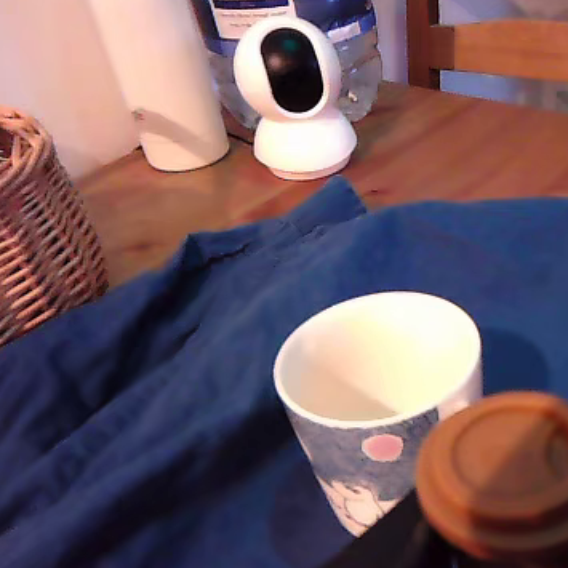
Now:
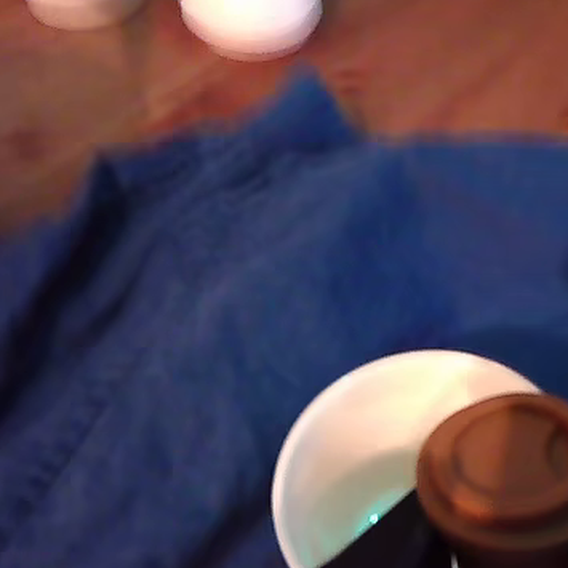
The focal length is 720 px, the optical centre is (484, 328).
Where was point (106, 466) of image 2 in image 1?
[178, 394]
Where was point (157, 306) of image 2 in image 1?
[220, 313]
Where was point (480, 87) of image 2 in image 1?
[473, 185]
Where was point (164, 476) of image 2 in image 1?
[214, 395]
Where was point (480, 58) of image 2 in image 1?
[474, 167]
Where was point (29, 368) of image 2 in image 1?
[132, 361]
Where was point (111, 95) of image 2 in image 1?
[202, 209]
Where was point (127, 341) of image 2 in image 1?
[198, 334]
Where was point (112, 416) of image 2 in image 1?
[184, 369]
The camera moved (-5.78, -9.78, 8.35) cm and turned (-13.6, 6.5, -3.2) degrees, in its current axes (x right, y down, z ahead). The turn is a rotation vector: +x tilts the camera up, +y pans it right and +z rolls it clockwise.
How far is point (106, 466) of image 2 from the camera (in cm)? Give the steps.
Same point in image 1: (178, 394)
Lens distortion: small
With the camera's turn undone = (178, 394) rotated by (13.6, -6.5, 3.2) degrees = (74, 200)
Parallax in y = 200 − 466 = -266 px
Pixels from centre = 200 − 328 = -128 px
Depth = (focal length × move down − pixels from centre × move ahead) ÷ parallax = (720 × (-9.78) − (-128) × 8.35) ÷ (-266) = (-7041.6 − (-1068.8)) ÷ (-266) = -5972.8 ÷ (-266) = 22.5 cm
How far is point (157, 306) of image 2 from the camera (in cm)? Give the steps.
Same point in image 1: (220, 313)
Lens distortion: small
With the camera's turn undone = (220, 313) rotated by (13.6, -6.5, 3.2) degrees = (117, 114)
Parallax in y = 114 − 306 = -192 px
Pixels from centre = 114 − 328 = -214 px
Depth = (focal length × move down − pixels from centre × move ahead) ÷ parallax = (720 × (-9.78) − (-214) × 8.35) ÷ (-192) = (-7041.6 − (-1786.9)) ÷ (-192) = -5254.7 ÷ (-192) = 27.4 cm
